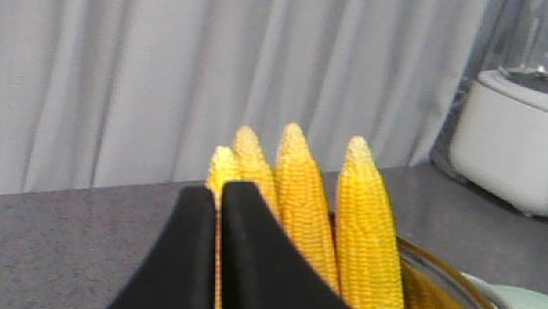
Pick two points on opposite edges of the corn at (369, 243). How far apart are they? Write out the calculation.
Actual size ≈ 4.6 cm
Edge pixels: (337, 247), (396, 240)
Size in the image = √((396 - 337)² + (247 - 240)²) = 59 px
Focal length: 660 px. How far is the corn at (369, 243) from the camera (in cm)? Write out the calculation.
Depth = focal length · actual size / size in the image = 660 · 4.6 / 59 = 51.5 cm
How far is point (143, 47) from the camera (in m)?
0.776
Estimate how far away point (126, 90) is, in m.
0.789
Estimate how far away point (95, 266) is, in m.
0.670
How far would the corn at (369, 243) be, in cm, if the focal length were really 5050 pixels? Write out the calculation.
Depth = focal length · actual size / size in the image = 5050 · 4.6 / 59 = 393.7 cm
